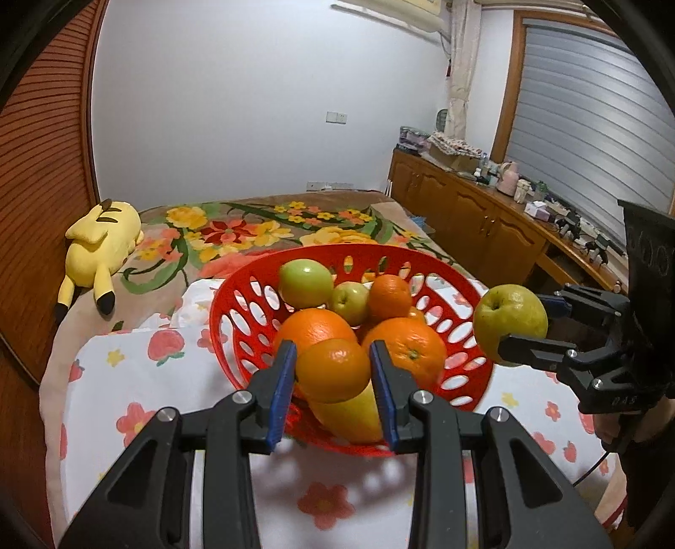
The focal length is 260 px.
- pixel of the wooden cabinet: column 484, row 218
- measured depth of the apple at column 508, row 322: 13.9 cm.
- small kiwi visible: No.
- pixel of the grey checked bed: Not in this picture.
